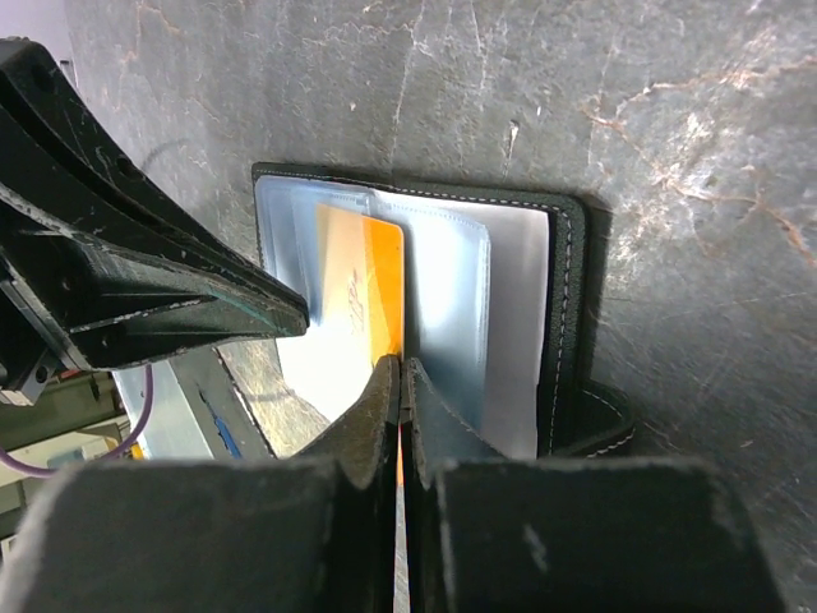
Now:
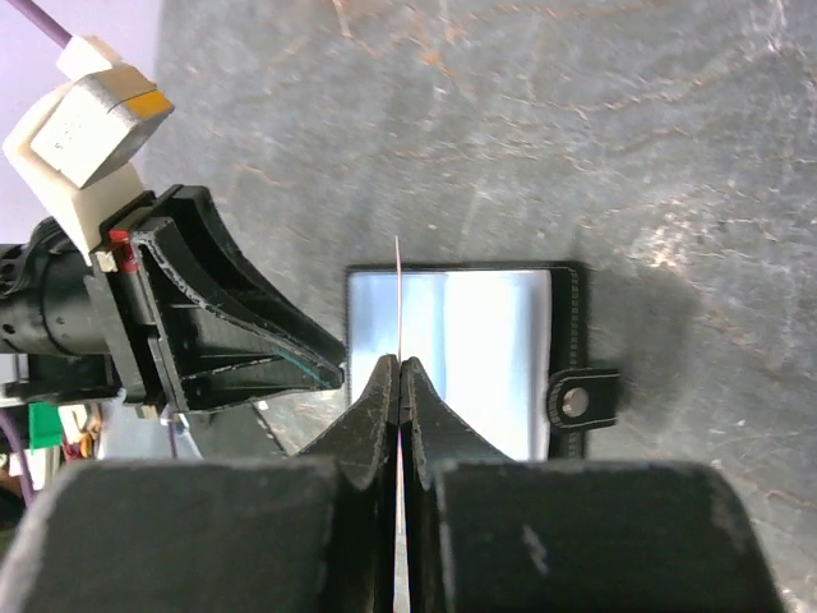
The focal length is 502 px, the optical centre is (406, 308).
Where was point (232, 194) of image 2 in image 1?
[141, 48]
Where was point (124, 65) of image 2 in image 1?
out of view
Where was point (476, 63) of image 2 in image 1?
out of view
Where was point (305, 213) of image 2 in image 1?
[210, 78]
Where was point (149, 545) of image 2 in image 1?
on the gripper
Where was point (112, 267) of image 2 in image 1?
out of view
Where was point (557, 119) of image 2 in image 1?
out of view
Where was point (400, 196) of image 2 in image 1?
[308, 50]
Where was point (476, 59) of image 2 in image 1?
out of view
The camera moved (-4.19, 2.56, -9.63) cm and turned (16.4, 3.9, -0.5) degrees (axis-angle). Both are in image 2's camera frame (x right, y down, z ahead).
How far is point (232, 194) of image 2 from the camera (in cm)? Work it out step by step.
In image 1: (141, 48)
Lens distortion: small
With the camera's turn undone = (141, 48) rotated by (-16.4, -3.9, 0.5) degrees = (126, 202)
Parallax in x = 126 − 232 = -106 px
Pixels from centre = 126 − 406 = -280 px
Depth = (focal length × move right − pixels from centre × move ahead) ÷ parallax = (502 × (-4.19) − (-280) × (-9.63)) ÷ (-106) = (-2103.38 − 2696.4) ÷ (-106) = -4799.78 ÷ (-106) = 45.3 cm
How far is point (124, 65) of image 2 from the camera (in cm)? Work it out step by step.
In image 1: out of view, so can't triangulate
Depth by eye ≈ 19.8 cm
